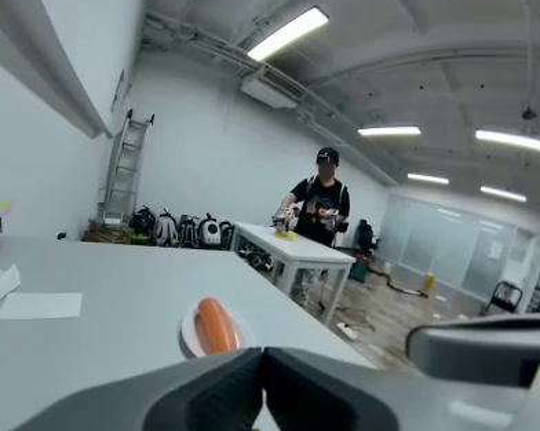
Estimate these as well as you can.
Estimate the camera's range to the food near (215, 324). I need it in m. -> The distance between the lens and the food near (215, 324) is 0.305 m.
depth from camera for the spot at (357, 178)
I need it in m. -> Seen from the camera, the spot at (357, 178) lies at a depth of 5.358 m.
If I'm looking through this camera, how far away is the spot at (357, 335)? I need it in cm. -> The distance from the camera to the spot at (357, 335) is 159.1 cm.
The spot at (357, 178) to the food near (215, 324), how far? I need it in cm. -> Going straight from the spot at (357, 178) to the food near (215, 324) covers 571.6 cm.
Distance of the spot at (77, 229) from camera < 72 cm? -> No.
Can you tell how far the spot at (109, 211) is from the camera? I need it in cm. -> In this image, the depth of the spot at (109, 211) is roughly 247.0 cm.
